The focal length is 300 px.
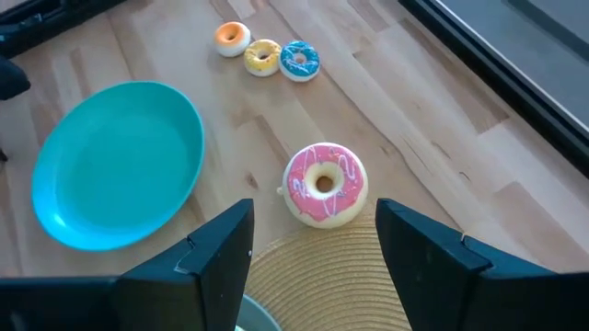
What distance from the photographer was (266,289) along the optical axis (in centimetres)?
27.9

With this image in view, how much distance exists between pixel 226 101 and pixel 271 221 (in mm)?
158

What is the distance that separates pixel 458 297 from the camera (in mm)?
64

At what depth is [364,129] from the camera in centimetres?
32.9

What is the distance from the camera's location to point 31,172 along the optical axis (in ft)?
1.19

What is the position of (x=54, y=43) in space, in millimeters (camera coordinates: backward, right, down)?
(-441, -354, -181)

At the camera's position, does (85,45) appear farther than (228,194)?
Yes

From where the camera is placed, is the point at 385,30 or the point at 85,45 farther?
the point at 85,45

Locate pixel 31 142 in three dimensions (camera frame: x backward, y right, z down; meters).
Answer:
(-0.379, -0.334, -0.030)

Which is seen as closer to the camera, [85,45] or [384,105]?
[384,105]

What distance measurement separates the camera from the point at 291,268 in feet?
0.93

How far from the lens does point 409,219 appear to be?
8.7 cm

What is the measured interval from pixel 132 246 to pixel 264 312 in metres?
0.16

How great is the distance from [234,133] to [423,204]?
216 mm

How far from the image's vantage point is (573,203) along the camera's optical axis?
277 mm

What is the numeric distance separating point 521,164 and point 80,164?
1.578 feet

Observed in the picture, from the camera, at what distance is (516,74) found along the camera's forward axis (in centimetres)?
31.5

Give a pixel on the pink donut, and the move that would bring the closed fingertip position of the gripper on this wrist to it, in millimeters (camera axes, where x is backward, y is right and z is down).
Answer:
(323, 184), offset (-186, 19, 0)
